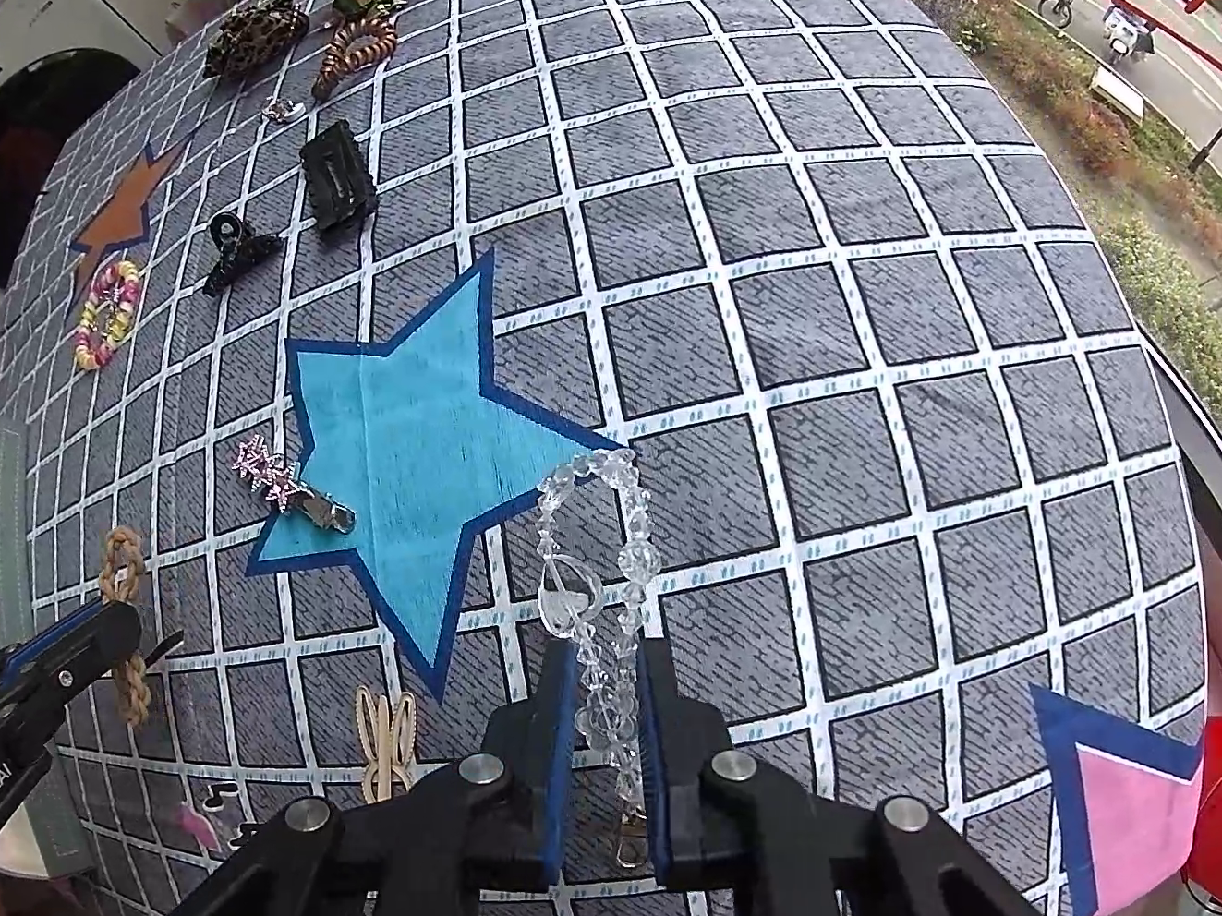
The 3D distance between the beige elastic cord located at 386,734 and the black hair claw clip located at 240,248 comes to 203 mm.
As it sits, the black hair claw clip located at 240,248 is 20 mm tall.
